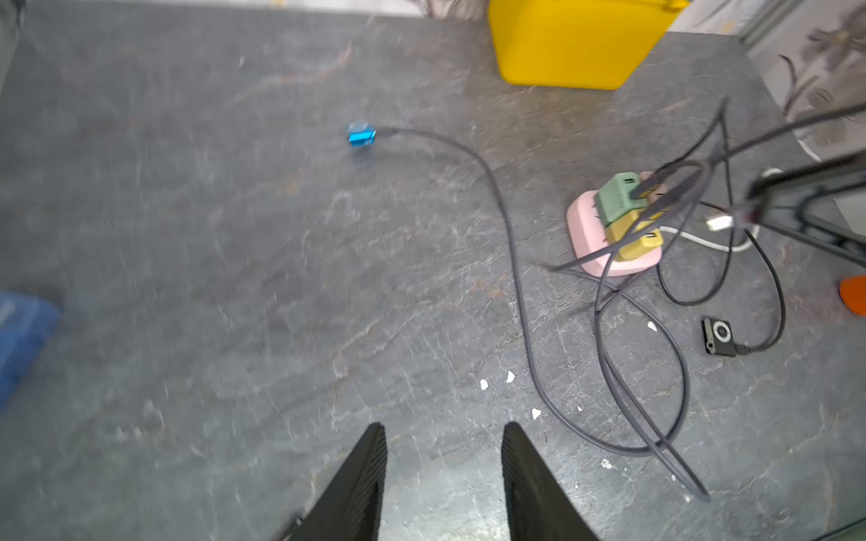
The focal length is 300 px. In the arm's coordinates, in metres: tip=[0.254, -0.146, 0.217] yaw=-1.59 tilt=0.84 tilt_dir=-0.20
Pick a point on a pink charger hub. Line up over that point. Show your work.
Pink charger hub: at (578, 221)
Going straight down, the gripper lands at: (395, 404)
Gap right in the image ~ 0.206 m
Gap up in the image ~ 0.189 m
Image right, in the arm's axes = (cos(yaw), sin(yaw)) = (cos(-1.59), sin(-1.59)) = (-0.019, -1.000)
Image up, in the arm's axes = (-sin(yaw), cos(yaw)) = (1.000, -0.019)
Move = gap right * image right + gap up * image up = 0.206 * (-0.019, -1.000) + 0.189 * (1.000, -0.019) = (0.185, -0.210) m
Target = tip + move = (0.254, -0.146) + (0.185, -0.210) = (0.439, -0.356) m
Length of the move = sqrt(0.185**2 + (-0.210)**2) = 0.280 m
Lined up before moving (within 0.02 m)? 0.280 >= 0.02, so no
